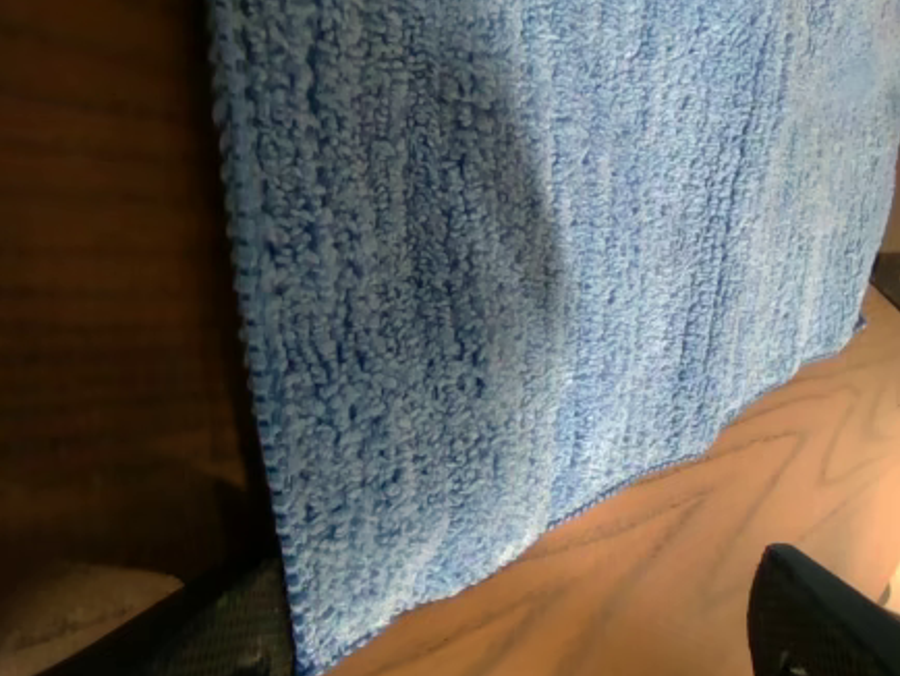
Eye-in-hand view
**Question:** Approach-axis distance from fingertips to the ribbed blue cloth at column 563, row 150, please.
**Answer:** 0.04 metres

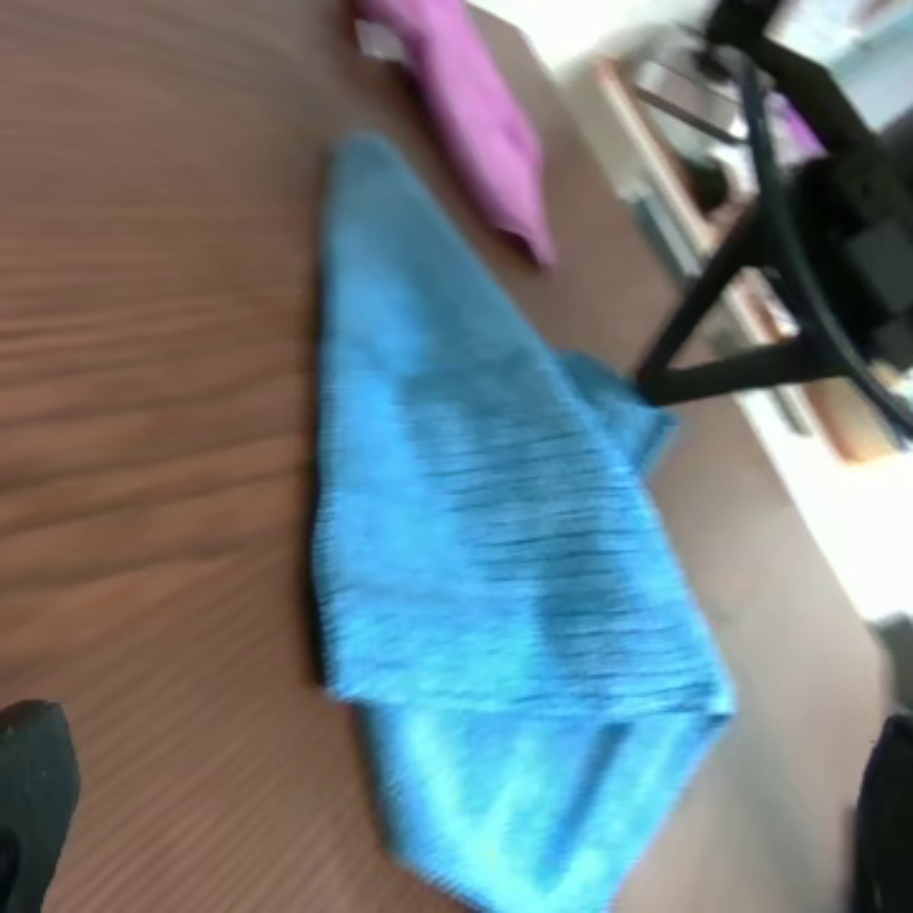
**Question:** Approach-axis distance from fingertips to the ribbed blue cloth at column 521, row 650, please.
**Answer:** 0.16 metres

